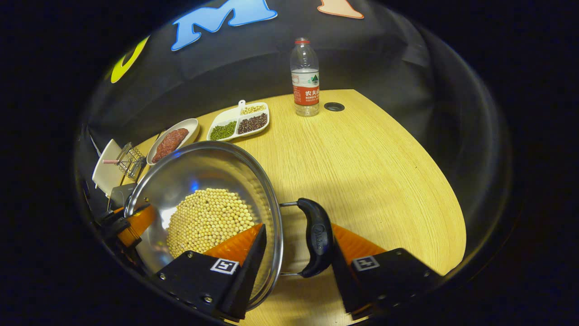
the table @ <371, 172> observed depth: 205 mm
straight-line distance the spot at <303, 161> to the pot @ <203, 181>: 174 mm
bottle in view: 1
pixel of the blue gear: no blue gear in view
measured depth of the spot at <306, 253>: 143 mm
